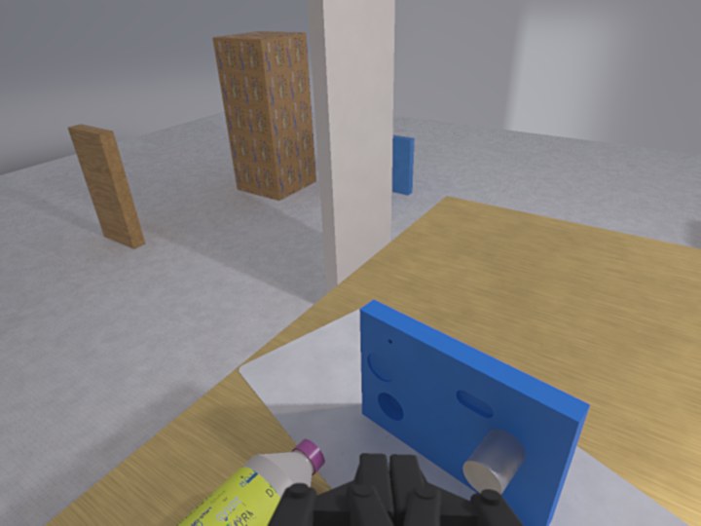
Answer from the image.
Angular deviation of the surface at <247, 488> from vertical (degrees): 89
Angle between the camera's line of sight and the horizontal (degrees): 31
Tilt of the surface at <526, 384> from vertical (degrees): 90
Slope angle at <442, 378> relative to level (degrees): 90
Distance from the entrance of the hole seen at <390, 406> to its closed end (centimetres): 1.5
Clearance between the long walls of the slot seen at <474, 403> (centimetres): 1.7
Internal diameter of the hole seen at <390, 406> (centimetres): 3.3
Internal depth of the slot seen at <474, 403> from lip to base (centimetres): 0.6
